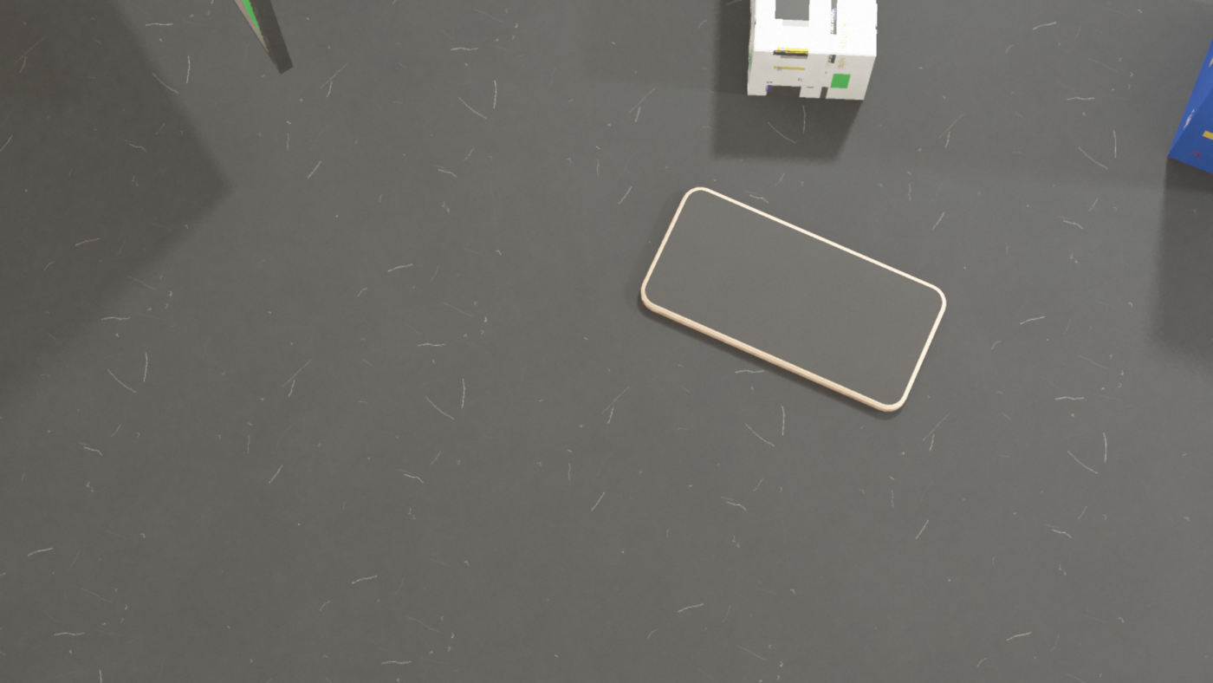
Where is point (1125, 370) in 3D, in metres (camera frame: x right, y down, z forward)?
(0.289, 0.016, 1.318)

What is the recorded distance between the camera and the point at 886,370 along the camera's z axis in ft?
4.298

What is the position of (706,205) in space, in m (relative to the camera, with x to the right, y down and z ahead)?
(0.056, -0.076, 1.336)

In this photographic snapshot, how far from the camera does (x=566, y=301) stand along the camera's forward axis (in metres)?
1.330

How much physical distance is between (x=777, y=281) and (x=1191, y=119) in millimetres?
242

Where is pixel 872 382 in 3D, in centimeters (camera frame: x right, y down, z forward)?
(14.7, 2.3, 130.8)

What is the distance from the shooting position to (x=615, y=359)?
132.1 centimetres

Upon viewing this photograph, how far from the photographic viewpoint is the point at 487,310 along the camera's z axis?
132.8cm

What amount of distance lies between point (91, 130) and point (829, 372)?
443mm

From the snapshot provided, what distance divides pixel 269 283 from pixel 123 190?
10.2cm

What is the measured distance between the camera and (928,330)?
51.81 inches

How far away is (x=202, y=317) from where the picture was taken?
132.8 centimetres

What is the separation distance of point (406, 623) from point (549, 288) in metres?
0.204

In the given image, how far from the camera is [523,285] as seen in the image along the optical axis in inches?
52.45

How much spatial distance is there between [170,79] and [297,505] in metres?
0.263

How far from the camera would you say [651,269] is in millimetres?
1327

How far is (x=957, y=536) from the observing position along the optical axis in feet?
4.245

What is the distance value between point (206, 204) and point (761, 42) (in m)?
0.327
